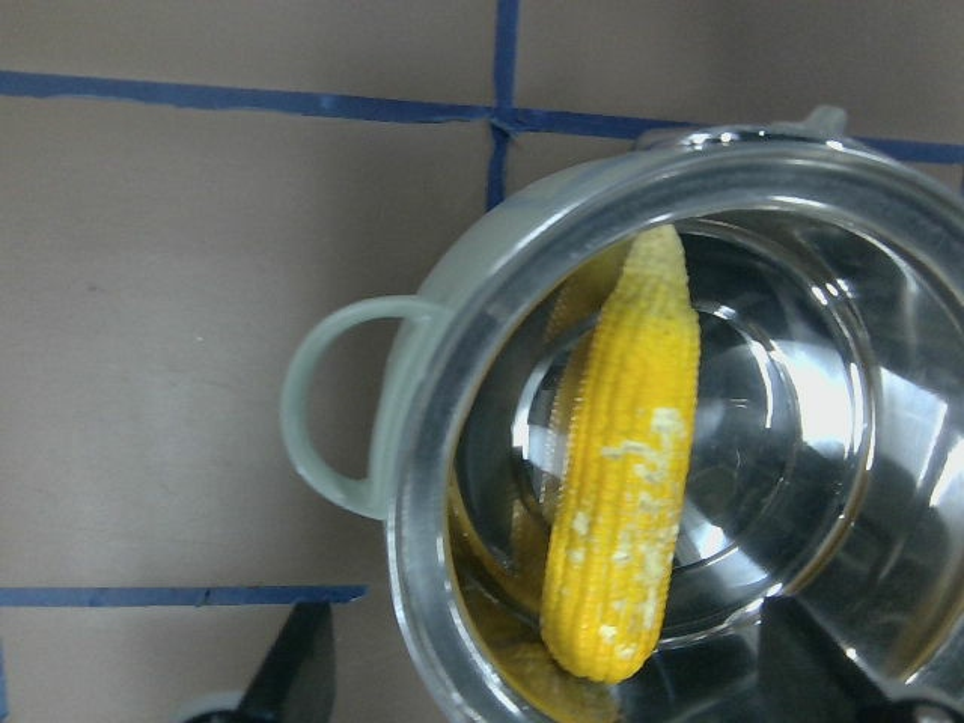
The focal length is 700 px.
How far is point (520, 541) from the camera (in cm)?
32.4
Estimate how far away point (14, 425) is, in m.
0.335
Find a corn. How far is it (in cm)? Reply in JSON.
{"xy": [630, 428], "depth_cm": 27.3}
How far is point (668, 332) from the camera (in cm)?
27.2
